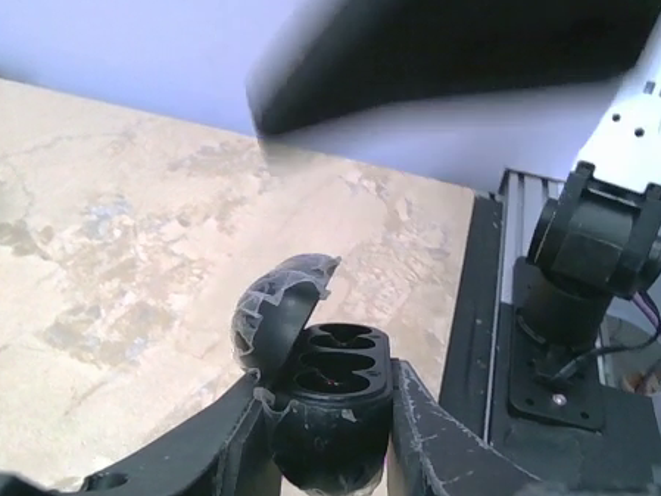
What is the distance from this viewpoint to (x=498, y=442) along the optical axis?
38.4cm

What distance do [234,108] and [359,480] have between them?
0.707 m

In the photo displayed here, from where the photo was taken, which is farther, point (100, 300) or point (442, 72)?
point (100, 300)

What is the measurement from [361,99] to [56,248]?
19.02 inches

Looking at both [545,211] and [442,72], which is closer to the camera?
[442,72]

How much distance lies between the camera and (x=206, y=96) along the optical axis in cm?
77.2

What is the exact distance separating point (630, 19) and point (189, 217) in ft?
1.675

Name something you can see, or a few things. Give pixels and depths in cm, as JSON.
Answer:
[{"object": "black case", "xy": [321, 401], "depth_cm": 11.3}]

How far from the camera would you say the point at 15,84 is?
0.782 meters

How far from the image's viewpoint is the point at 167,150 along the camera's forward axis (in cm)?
67.8

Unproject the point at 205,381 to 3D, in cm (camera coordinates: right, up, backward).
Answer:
(-8.9, -9.5, -40.9)

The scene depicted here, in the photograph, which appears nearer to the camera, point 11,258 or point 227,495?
point 227,495

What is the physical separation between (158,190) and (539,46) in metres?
0.549

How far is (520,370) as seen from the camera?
17.07 inches

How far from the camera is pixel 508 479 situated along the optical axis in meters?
0.072

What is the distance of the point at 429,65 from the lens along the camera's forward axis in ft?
0.320

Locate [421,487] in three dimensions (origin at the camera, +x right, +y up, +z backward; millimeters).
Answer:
(12, -31, -71)

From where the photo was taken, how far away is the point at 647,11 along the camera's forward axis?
102 mm
